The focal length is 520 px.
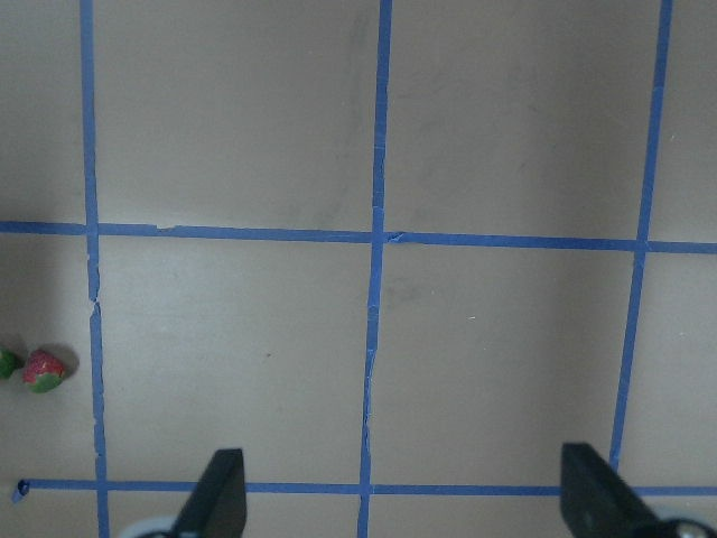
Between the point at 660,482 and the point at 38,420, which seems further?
the point at 660,482

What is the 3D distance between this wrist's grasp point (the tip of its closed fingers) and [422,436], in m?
0.341

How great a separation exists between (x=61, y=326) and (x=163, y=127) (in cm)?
19.7

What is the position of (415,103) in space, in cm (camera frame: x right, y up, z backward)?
(4.7, 14.2, -44.0)

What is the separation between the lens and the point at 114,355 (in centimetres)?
46.2

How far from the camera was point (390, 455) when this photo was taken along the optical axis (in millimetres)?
486

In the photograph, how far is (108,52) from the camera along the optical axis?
424mm

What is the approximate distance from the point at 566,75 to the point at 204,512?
1.462 ft

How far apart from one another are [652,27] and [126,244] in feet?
1.590

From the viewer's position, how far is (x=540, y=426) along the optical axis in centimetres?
48.7

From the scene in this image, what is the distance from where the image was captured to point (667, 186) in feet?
1.500

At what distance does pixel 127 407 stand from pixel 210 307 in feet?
0.395

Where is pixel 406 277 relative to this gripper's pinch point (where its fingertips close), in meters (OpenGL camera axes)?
(0.029, 0.052, -0.301)

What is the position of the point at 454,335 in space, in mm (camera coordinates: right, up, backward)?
(85, -58, -471)

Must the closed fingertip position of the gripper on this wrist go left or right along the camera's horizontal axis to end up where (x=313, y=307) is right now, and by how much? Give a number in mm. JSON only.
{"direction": "left", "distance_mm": 54}

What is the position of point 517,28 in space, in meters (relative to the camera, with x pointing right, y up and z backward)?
(0.131, 0.203, -0.433)

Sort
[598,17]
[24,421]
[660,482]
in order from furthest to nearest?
[660,482]
[24,421]
[598,17]

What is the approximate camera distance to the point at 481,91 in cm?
44.0

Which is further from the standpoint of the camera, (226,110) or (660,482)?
(660,482)

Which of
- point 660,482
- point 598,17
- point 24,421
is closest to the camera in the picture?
point 598,17

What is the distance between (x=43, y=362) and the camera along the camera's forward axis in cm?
43.8

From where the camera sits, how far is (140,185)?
441 millimetres

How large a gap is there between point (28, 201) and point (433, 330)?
36.6cm

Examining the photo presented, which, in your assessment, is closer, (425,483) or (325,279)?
(325,279)

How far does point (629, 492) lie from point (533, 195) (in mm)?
368

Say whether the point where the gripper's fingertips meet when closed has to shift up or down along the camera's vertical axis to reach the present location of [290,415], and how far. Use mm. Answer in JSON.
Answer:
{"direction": "down", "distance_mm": 74}

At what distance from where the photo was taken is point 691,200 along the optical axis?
460 millimetres
